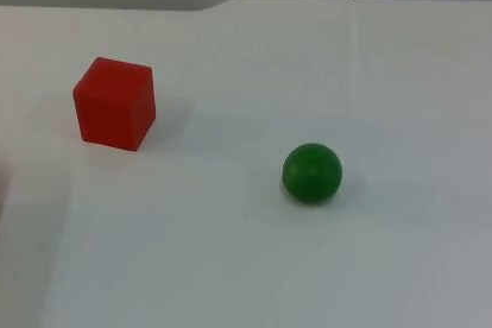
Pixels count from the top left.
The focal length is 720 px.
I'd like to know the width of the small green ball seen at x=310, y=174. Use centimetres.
Roughly 4.2 centimetres.
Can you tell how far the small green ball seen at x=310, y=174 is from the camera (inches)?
Roughly 20.2 inches.
